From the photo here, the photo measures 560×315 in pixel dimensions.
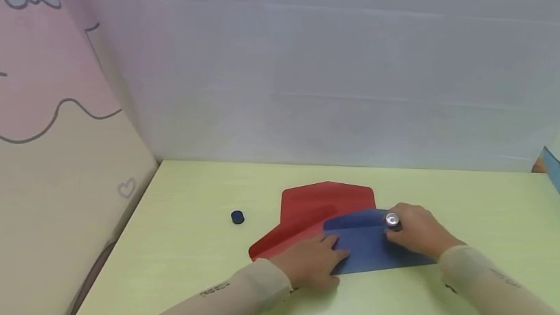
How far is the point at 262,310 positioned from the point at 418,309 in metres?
0.30

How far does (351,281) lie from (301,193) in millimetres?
251

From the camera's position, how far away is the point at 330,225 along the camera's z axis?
2.269 feet

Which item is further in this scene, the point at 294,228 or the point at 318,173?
the point at 318,173

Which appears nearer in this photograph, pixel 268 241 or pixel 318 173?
pixel 268 241

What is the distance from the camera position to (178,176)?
0.84m

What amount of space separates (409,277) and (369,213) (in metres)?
0.17

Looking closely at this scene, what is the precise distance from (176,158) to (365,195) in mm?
485

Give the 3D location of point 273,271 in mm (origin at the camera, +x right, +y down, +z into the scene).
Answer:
(-10, 189, 487)

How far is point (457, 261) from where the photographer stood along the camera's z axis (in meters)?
0.47

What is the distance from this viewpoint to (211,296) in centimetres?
43.5

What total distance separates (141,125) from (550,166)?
0.98m

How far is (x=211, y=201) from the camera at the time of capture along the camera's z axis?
0.77m

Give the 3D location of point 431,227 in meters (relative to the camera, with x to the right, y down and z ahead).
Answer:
(0.264, 0.136, 0.536)

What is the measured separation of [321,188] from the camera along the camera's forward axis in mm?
769

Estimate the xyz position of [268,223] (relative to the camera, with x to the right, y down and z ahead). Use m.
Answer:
(-0.025, 0.159, 0.712)

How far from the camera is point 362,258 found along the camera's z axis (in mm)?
635

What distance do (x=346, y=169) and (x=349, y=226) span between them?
0.18m

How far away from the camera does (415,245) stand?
0.55 m

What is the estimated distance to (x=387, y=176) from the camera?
802 millimetres
